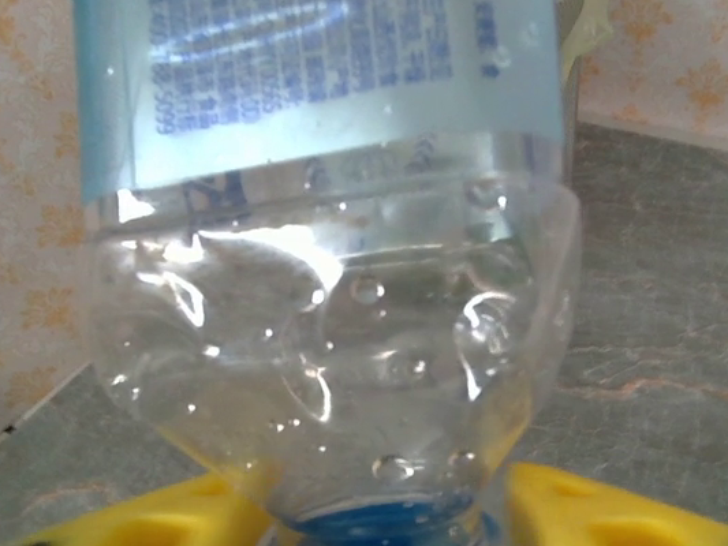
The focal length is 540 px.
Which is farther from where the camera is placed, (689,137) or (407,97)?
(689,137)

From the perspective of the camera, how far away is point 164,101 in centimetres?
6.4

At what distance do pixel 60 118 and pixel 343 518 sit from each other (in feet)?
1.91

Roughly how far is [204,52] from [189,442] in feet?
0.16

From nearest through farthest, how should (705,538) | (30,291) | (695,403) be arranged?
(705,538) → (695,403) → (30,291)

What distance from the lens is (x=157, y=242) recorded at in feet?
0.21

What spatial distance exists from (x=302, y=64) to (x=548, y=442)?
35.9 centimetres

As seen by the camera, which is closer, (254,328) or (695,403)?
(254,328)

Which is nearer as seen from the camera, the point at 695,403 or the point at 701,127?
the point at 695,403

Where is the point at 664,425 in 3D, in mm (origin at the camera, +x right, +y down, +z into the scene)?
(203, 103, 346)

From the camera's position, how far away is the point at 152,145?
64 mm

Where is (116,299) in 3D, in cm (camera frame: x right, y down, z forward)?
(-3.0, 0.3, 6.7)

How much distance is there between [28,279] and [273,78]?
60.5 cm

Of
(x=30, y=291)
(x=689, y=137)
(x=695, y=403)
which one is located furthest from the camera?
(x=30, y=291)

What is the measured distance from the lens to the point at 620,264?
0.44 m

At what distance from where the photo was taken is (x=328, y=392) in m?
0.07

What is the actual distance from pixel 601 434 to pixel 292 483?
346 millimetres

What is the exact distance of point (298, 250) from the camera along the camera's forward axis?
0.06 m

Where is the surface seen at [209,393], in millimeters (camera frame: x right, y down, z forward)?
(-19, 15, 66)

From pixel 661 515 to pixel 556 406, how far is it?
33.2 cm

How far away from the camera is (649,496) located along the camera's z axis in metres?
0.32

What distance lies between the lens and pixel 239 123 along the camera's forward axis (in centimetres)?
6.3

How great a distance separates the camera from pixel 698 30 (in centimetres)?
48.3
